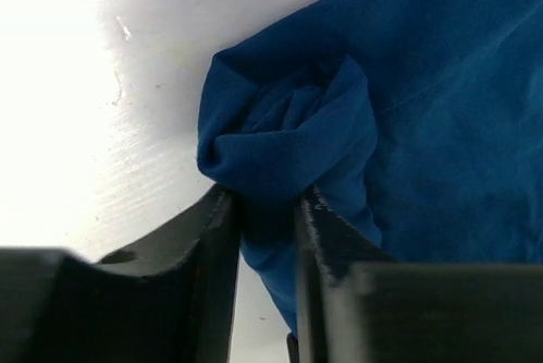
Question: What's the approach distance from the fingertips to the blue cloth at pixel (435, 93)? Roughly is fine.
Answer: 4 centimeters forward.

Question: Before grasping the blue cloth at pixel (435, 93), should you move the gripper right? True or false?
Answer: true

